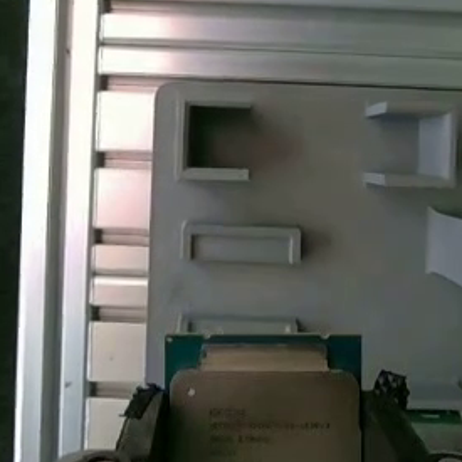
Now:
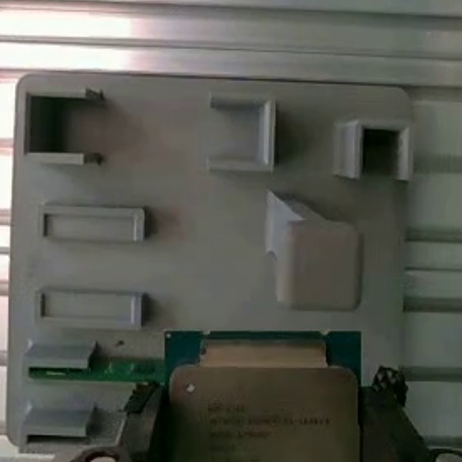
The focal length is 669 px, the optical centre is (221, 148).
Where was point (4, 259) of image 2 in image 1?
[137, 283]
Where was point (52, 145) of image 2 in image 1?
[194, 159]
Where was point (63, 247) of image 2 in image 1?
[209, 270]
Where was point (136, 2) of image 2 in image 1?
[284, 5]
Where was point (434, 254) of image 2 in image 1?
out of view
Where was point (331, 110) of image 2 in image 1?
out of view
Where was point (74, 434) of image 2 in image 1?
out of view
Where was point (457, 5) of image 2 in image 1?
out of view
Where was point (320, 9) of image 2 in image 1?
out of view
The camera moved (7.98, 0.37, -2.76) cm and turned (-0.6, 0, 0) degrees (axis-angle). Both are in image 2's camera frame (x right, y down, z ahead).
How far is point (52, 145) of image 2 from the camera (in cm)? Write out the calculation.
In image 1: (194, 159)
Lens distortion: small
Without the rotation = (194, 159) rotated by (0.6, 0, 0) degrees = (194, 152)
Shift in x = 194 - 52 = 142 px
Pixels from centre = 194 - 221 = -27 px
Depth = (focal length * move right - pixels from centre * move ahead) / shift = (669 * 7.98 - (-27) * (-2.76)) / 142 = (5338.62 - 74.52) / 142 = 5264.1 / 142 = 37.1 cm
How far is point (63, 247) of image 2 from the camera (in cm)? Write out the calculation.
In image 1: (209, 270)
Lens distortion: small
Without the rotation = (209, 270) rotated by (0.6, 0, 0) degrees = (209, 263)
Shift in x = 209 - 63 = 146 px
Pixels from centre = 209 - 221 = -12 px
Depth = (focal length * move right - pixels from centre * move ahead) / shift = (669 * 7.98 - (-12) * (-2.76)) / 146 = (5338.62 - 33.12) / 146 = 5305.5 / 146 = 36.3 cm
